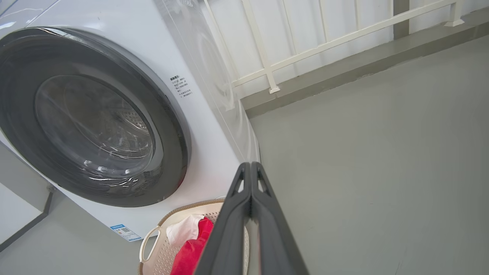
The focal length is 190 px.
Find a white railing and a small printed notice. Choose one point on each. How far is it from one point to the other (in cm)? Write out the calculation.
White railing: pixel (416, 12), depth ≈ 99.9 cm
Small printed notice: pixel (178, 81), depth ≈ 39.7 cm
Difference in the image plane ≈ 129.9 cm
Depth difference = 99.9 - 39.7 = 60.2 cm
Total distance = sqrt(difference in the image plane^2 + depth difference^2) = sqrt(129.9^2 + 60.2^2) = 143.2 cm
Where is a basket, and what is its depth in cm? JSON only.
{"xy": [160, 264], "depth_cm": 52.8}
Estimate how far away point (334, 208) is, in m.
0.53
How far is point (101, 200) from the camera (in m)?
0.55
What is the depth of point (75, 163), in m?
0.53
